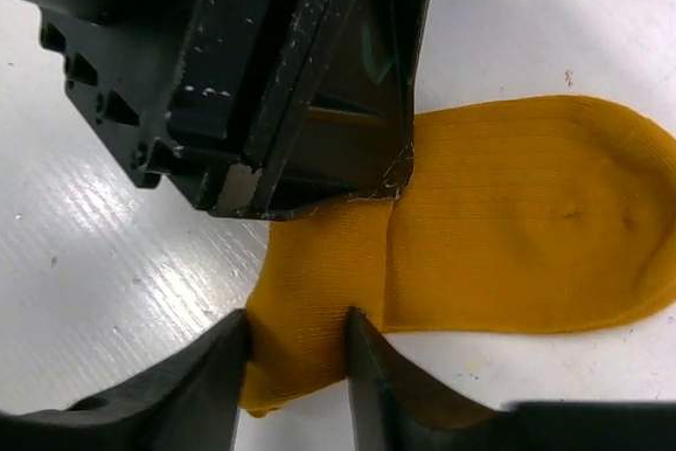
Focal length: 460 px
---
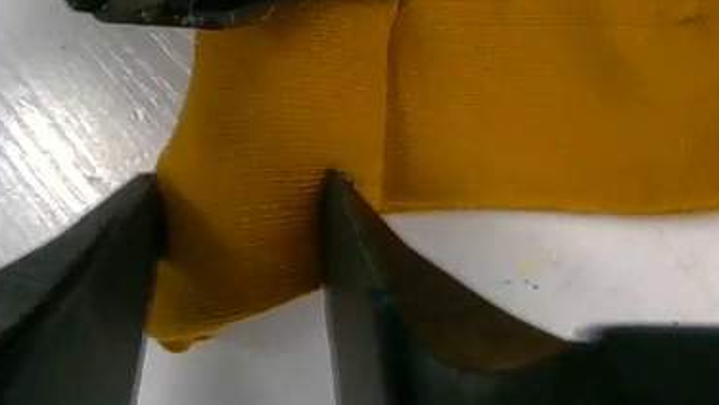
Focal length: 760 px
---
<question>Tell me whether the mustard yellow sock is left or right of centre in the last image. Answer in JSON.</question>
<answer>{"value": "right"}</answer>
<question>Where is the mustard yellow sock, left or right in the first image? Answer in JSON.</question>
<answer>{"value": "right"}</answer>
